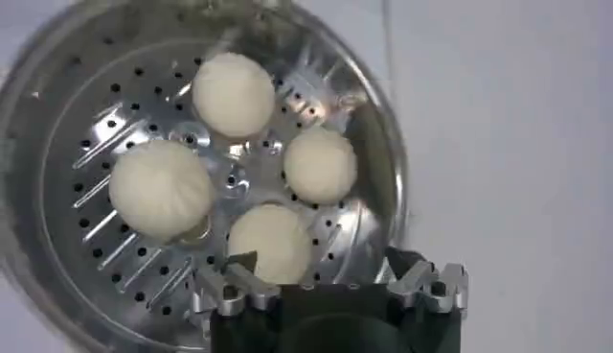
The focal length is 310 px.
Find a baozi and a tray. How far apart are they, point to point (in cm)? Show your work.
Baozi: pixel (233, 93), depth ≈ 25.7 cm
Tray: pixel (96, 125), depth ≈ 25.4 cm
Offset across the image ≈ 11.6 cm
Depth offset = 25.7 - 25.4 = 0.3 cm
Straight-line distance = sqrt(offset across the image^2 + depth offset^2) = sqrt(11.6^2 + 0.3^2) = 11.6 cm
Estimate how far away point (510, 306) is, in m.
0.39
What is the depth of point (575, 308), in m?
0.41
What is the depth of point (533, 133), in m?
0.45
